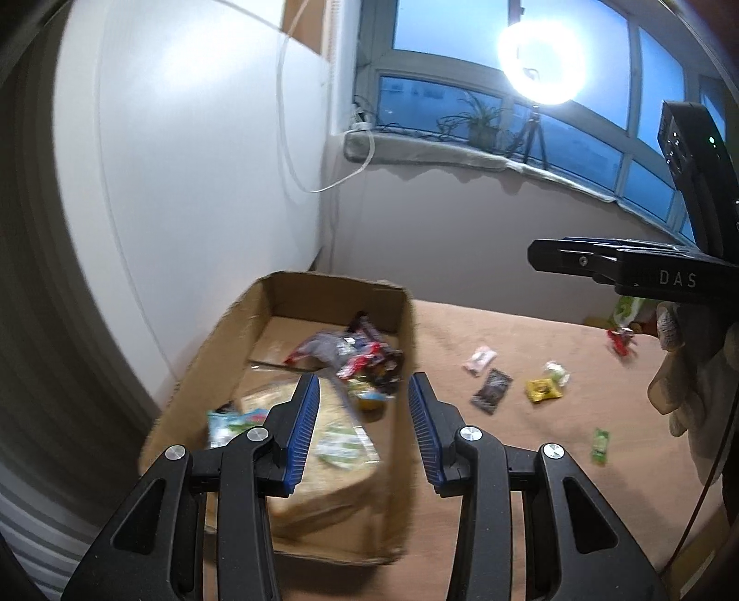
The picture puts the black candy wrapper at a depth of 268 mm.
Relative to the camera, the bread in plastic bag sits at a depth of 170 mm.
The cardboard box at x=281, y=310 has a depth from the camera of 332 mm.
